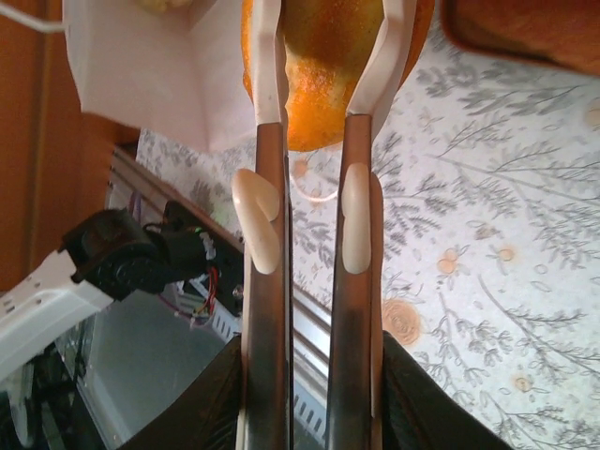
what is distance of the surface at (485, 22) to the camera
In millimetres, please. 244 millimetres
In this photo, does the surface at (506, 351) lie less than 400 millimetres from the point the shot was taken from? Yes
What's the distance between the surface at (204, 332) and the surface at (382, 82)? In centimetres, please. 45.4 centimetres
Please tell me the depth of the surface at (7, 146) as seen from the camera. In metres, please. 0.534 metres
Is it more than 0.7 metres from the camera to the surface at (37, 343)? No
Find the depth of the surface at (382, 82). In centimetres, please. 9.9 centimetres
